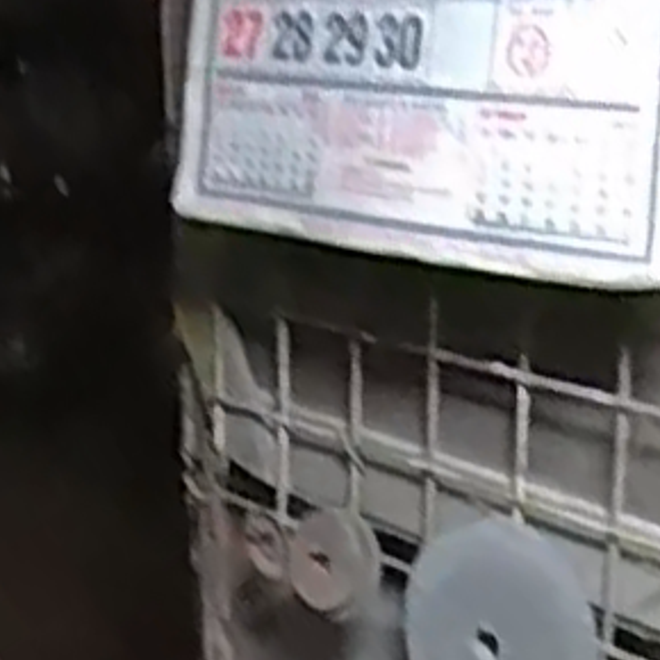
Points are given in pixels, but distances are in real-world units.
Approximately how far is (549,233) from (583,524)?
13.6 cm

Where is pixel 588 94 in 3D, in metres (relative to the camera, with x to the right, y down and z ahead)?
(0.094, -0.086, 0.552)

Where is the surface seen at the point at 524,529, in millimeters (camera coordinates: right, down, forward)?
(86, 88, 660)

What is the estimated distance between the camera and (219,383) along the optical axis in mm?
807

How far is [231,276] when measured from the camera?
773 millimetres

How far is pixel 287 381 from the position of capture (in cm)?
77.8

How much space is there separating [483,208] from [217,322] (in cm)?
23.8

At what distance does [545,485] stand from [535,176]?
15.2cm

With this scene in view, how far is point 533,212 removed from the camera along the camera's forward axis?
57.4cm

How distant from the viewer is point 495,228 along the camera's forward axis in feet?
1.922

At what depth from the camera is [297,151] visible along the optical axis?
0.663m

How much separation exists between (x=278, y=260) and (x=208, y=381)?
0.112 m

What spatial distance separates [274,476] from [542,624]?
0.606 ft

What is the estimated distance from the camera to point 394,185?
2.041 feet

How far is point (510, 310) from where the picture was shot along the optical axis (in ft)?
2.138

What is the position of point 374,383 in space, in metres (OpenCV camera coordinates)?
(0.021, 0.026, 0.723)

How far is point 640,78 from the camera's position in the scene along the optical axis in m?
0.539

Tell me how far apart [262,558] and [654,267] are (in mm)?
319
